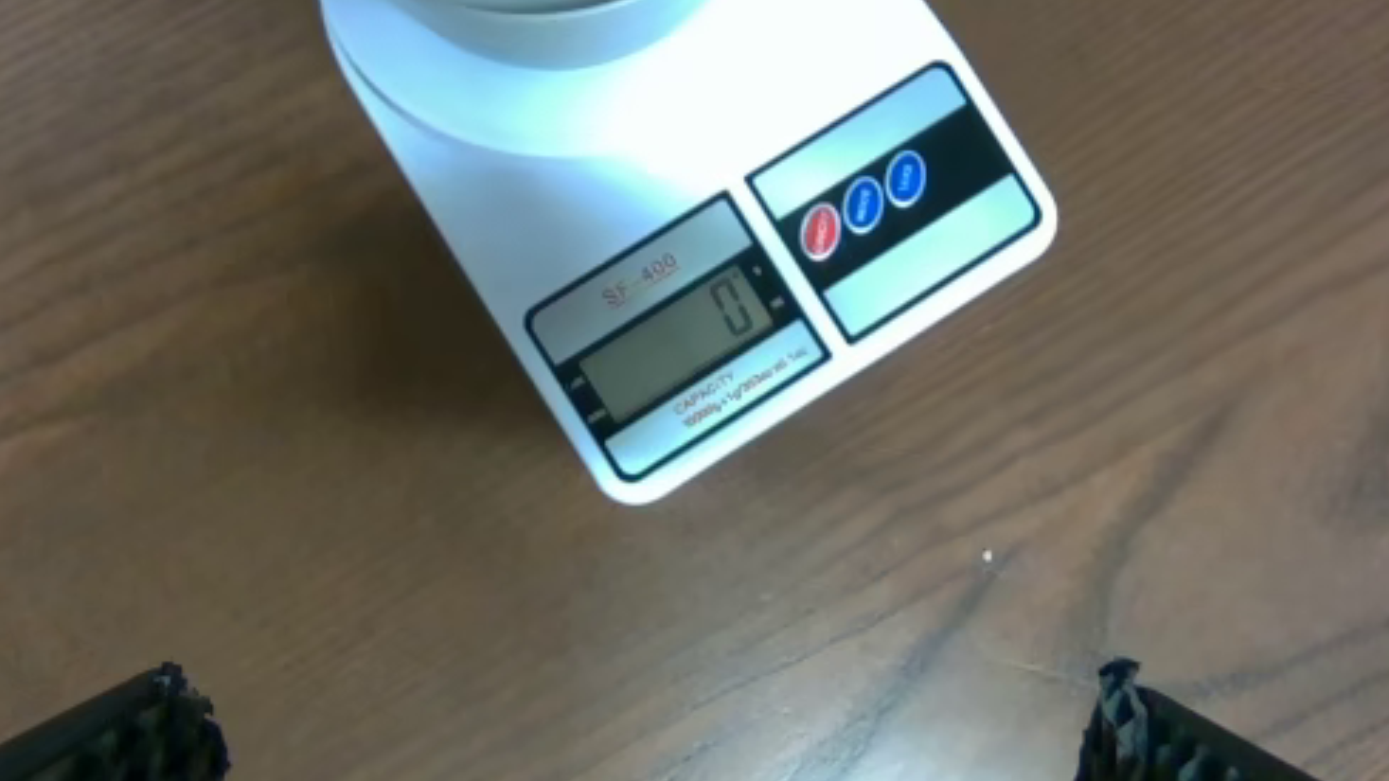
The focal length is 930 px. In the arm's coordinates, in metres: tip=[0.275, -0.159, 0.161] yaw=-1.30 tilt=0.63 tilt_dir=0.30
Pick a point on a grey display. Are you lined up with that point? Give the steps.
Grey display: at (700, 328)
Going straight down, the gripper lands at: (663, 637)
Offset right in the image ≈ 0.010 m
Offset up in the image ≈ 0.084 m
Image right, in the arm's axes = (cos(yaw), sin(yaw)) = (cos(-1.30), sin(-1.30)) = (0.267, -0.964)
Image up, in the arm's axes = (-sin(yaw), cos(yaw)) = (0.964, 0.267)
Move = offset right × image right + offset up × image up = 0.010 × (0.267, -0.964) + 0.084 × (0.964, 0.267) = (0.084, 0.013) m
New position = tip + move = (0.275, -0.159) + (0.084, 0.013) = (0.359, -0.146) m
Distance to move = √(0.084² + 0.013²) = 0.085 m
Lined up (within 0.02 m)? 0.085 ≥ 0.02, so no
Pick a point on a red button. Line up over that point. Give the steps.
Red button: at (822, 231)
Going straight down, the gripper lands at: (663, 637)
Offset right in the image ≈ 0.043 m
Offset up in the image ≈ 0.111 m
Image right, in the arm's axes = (cos(yaw), sin(yaw)) = (cos(-1.30), sin(-1.30)) = (0.267, -0.964)
Image up, in the arm's axes = (-sin(yaw), cos(yaw)) = (0.964, 0.267)
Move = offset right × image right + offset up × image up = 0.043 × (0.267, -0.964) + 0.111 × (0.964, 0.267) = (0.118, -0.012) m
New position = tip + move = (0.275, -0.159) + (0.118, -0.012) = (0.393, -0.171) m
Distance to move = √(0.118² + (-0.012)²) = 0.119 m
Lined up before moving (within 0.02 m)? 0.119 ≥ 0.02, so no
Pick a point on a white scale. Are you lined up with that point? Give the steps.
White scale: at (725, 203)
Going straight down, the gripper lands at: (663, 637)
Offset right in the image ≈ 0.016 m
Offset up in the image ≈ 0.119 m
Image right, in the arm's axes = (cos(yaw), sin(yaw)) = (cos(-1.30), sin(-1.30)) = (0.267, -0.964)
Image up, in the arm's axes = (-sin(yaw), cos(yaw)) = (0.964, 0.267)
Move = offset right × image right + offset up × image up = 0.016 × (0.267, -0.964) + 0.119 × (0.964, 0.267) = (0.119, 0.016) m
New position = tip + move = (0.275, -0.159) + (0.119, 0.016) = (0.394, -0.143) m
Distance to move = √(0.119² + 0.016²) = 0.120 m
Lined up (within 0.02 m)? 0.120 ≥ 0.02, so no
